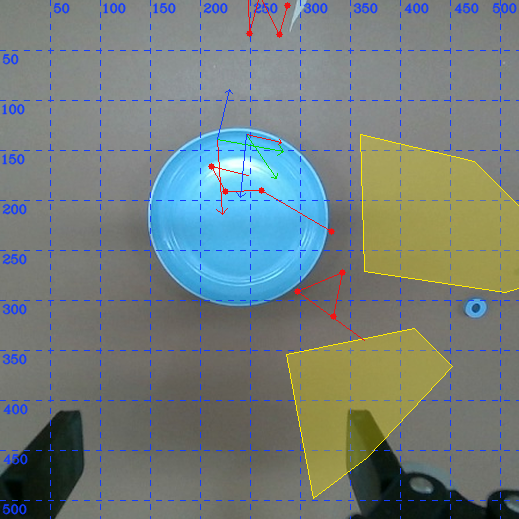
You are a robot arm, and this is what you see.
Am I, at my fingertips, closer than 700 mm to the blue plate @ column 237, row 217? yes
